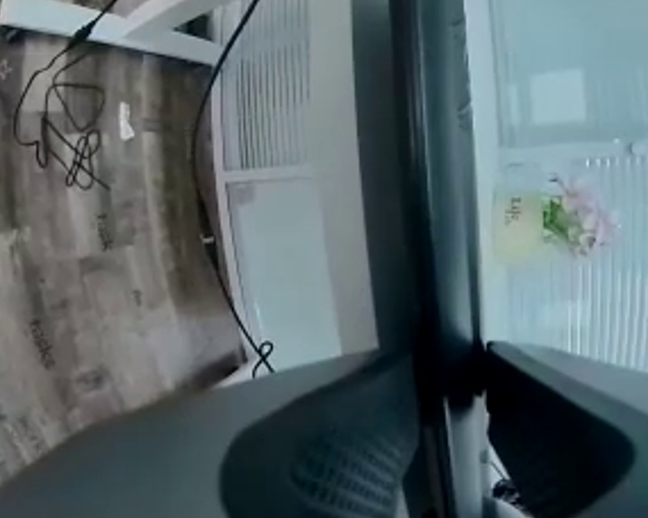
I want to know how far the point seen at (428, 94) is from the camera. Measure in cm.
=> 7.8
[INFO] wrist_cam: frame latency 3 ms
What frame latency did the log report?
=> 3 ms
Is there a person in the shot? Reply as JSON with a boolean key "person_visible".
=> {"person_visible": false}
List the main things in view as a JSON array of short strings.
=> ["wood-look floor", "black cable", "white frame", "pale ribbed panels", "dark vertical bar", "pink flowers", "pale yellow container", "dark gripper parts"]
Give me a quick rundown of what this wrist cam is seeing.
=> The view looks out past dark gripper parts at the bottom, with a dark vertical bar running up the middle. On the left is a brownish-grey wood-look floor with a tangled black cable, next to a white frame with pale ribbed panels. On the right is a pale, bluish surface with a ribbed section and pink flowers with green leaves by a pale yellow container.
